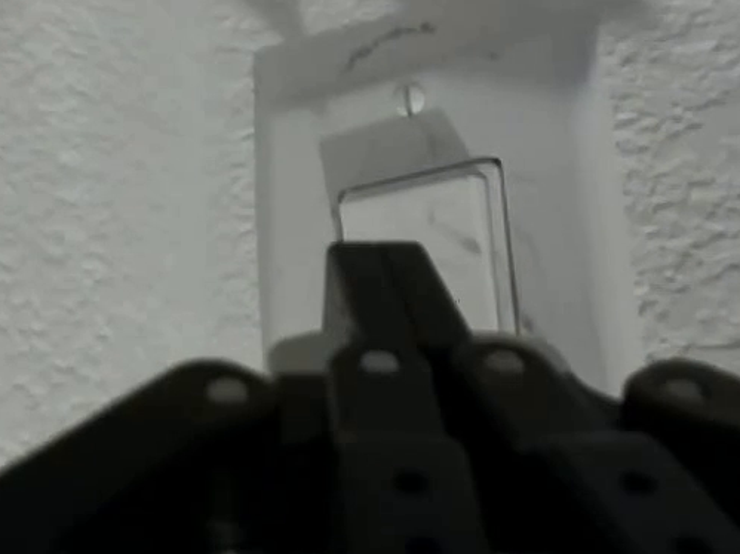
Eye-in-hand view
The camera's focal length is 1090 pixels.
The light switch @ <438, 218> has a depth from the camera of 20.4 cm.
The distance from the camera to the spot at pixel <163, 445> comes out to 10.9 cm.
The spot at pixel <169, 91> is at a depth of 23.5 cm.
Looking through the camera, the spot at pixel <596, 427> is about 11.9 cm away.
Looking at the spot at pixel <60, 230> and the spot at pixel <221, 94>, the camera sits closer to the spot at pixel <60, 230>.
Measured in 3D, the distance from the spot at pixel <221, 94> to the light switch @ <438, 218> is 6.6 cm.
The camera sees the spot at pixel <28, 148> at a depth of 19.7 cm.
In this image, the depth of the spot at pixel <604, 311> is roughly 18.9 cm.
